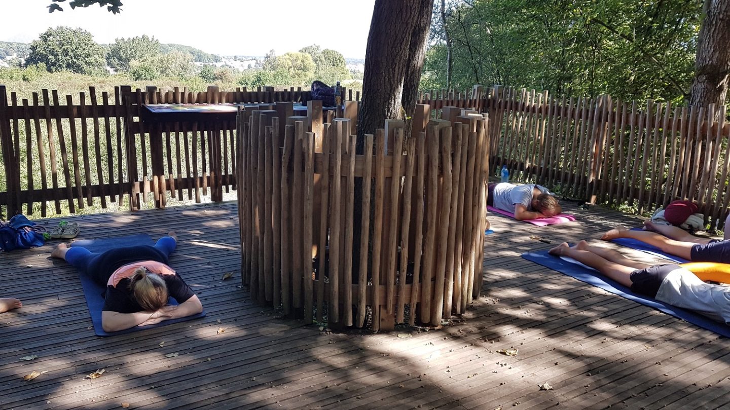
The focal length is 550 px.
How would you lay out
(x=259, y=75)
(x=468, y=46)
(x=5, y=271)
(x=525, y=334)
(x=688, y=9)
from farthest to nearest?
(x=259, y=75) > (x=468, y=46) > (x=688, y=9) > (x=5, y=271) > (x=525, y=334)

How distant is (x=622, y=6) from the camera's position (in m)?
12.7

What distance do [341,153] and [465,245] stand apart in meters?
1.39

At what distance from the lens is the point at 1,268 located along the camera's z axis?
5.55 meters

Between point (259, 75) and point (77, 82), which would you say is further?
point (259, 75)

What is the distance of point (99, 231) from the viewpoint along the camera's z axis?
22.3 ft

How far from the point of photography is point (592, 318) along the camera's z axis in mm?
4812

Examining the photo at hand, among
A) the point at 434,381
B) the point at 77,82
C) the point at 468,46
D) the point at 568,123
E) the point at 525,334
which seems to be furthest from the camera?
the point at 77,82

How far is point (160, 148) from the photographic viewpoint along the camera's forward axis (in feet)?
26.2

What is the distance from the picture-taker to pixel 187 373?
371 centimetres

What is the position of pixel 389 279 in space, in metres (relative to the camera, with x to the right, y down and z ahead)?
(0.19, 0.58, 4.30)

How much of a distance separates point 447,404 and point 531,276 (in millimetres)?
2663

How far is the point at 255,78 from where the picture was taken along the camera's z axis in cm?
5891

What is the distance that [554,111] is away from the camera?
9570 mm

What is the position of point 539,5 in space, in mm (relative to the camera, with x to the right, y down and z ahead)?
(4491, -5136, 14102)

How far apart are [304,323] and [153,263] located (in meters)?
1.38

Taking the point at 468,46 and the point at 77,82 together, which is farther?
the point at 77,82

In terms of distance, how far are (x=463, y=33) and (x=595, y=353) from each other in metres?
26.9

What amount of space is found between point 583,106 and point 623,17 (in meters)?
5.98

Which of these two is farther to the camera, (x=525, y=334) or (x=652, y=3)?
(x=652, y=3)

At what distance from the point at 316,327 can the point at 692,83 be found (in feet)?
26.6

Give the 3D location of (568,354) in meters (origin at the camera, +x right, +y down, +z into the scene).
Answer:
(1.54, 1.13, 4.15)

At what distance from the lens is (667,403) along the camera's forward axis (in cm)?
354
